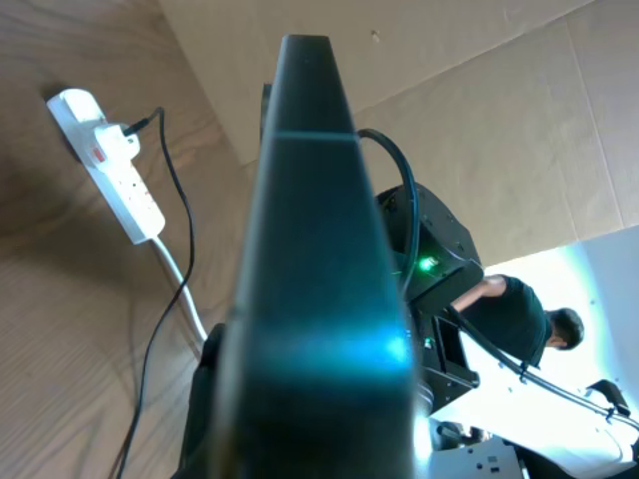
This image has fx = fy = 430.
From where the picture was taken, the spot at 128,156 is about 52.3 cm away.
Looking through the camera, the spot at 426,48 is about 79.1 cm away.
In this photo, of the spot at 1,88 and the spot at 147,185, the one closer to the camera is the spot at 1,88.
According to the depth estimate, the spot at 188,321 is 60.4 cm from the camera.
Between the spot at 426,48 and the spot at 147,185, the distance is 54.6 cm.
